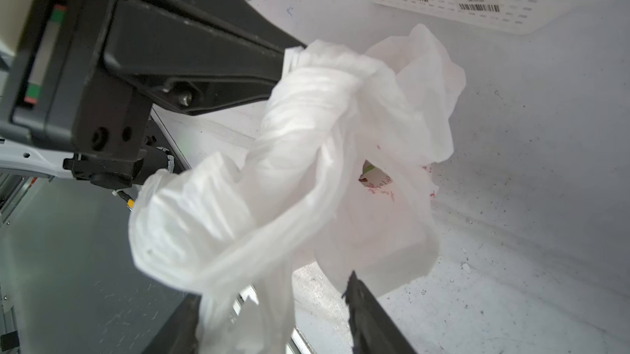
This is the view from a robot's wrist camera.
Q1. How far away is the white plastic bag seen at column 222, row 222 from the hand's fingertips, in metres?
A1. 0.043 m.

